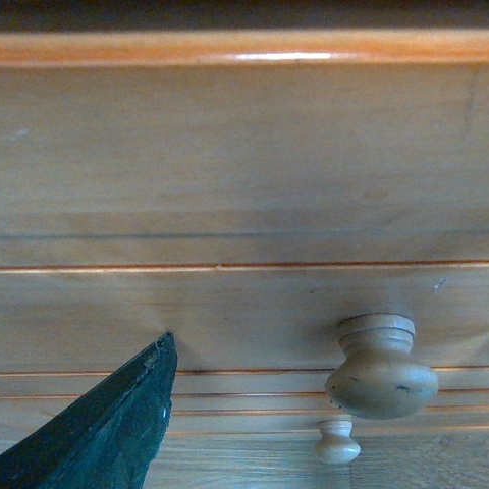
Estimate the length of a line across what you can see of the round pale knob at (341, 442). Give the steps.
Actual size ≈ 2.0 cm
Edge pixels: (318, 442), (356, 442)
Size in the image = 356 - 318 = 38 px
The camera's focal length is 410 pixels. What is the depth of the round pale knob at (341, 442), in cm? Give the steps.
Distance from the camera = focal length * actual size / size in the image = 410 * 2.0 / 38 = 21.6 cm
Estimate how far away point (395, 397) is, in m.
0.084
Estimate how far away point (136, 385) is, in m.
0.077
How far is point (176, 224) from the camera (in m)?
0.062
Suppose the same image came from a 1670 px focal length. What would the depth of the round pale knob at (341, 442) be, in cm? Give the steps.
Distance from the camera = focal length * actual size / size in the image = 1670 * 2.0 / 38 = 87.9 cm
